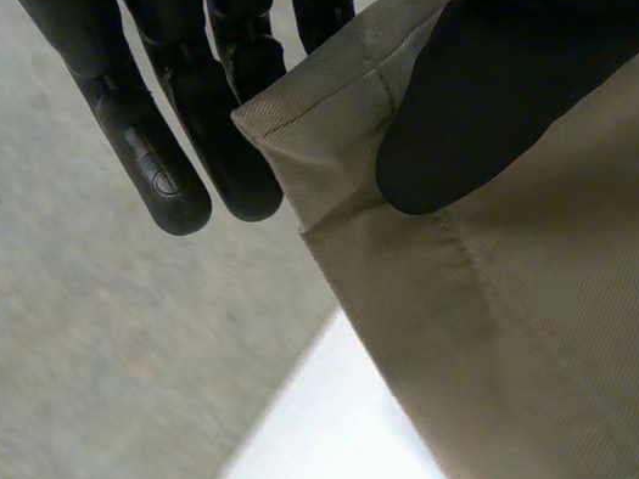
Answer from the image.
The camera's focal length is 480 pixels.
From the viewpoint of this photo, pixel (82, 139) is 50.4 centimetres away.
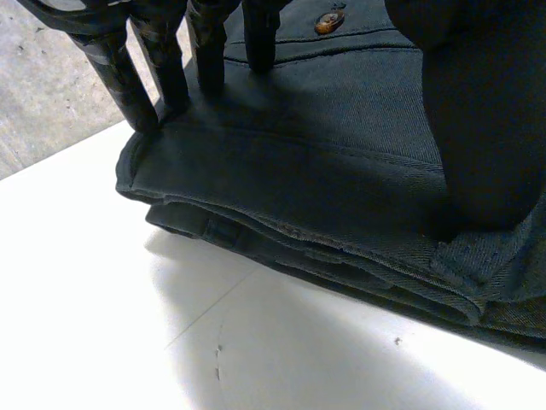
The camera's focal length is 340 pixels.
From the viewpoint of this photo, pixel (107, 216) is 38.6 centimetres away.
